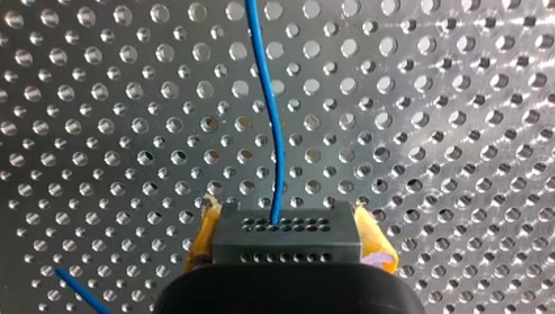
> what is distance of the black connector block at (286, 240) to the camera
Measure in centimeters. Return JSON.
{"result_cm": 10.7}
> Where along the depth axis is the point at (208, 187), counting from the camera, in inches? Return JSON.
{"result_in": 9.6}
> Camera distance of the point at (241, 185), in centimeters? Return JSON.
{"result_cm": 24.1}
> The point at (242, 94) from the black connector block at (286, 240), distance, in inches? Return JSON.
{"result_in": 5.2}
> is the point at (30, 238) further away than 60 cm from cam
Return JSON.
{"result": false}
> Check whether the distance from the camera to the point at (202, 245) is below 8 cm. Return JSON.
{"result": false}
